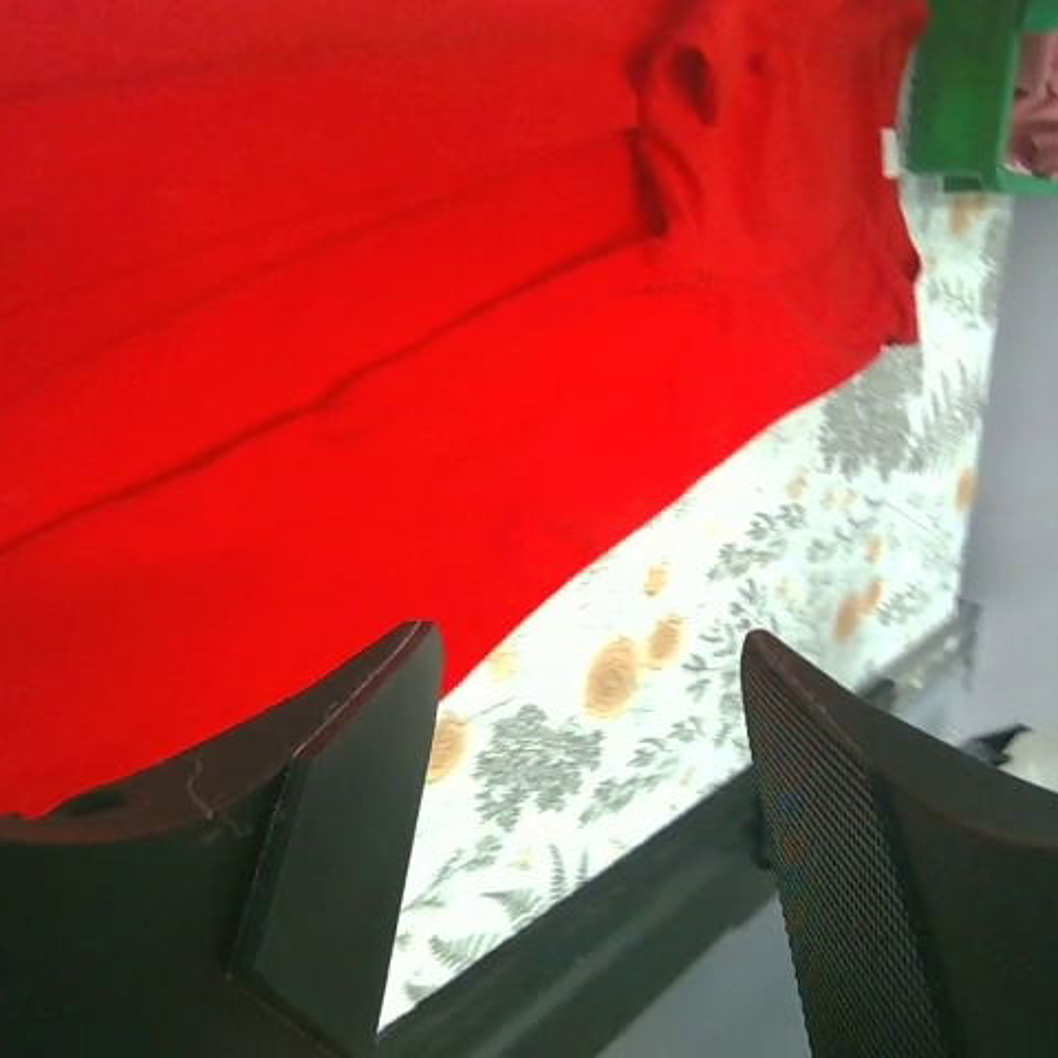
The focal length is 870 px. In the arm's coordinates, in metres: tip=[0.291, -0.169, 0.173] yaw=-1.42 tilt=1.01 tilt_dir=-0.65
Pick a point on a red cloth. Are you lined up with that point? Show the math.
Red cloth: pixel (327, 318)
Where the gripper would land if lowered vertically: (189, 514)
Offset right in the image ≈ 0.048 m
Offset up in the image ≈ 0.054 m
Image right, in the arm's axes = (cos(yaw), sin(yaw)) = (cos(-1.42), sin(-1.42)) = (0.150, -0.989)
Image up, in the arm's axes = (-sin(yaw), cos(yaw)) = (0.989, 0.150)
Move = offset right × image right + offset up × image up = 0.048 × (0.150, -0.989) + 0.054 × (0.989, 0.150) = (0.061, -0.039) m
Target = tip + move = (0.291, -0.169) + (0.061, -0.039) = (0.352, -0.208) m
Length of the move = √(0.061² + (-0.039)²) = 0.072 m
Lined up (within 0.02 m)? 0.072 ≥ 0.02, so no
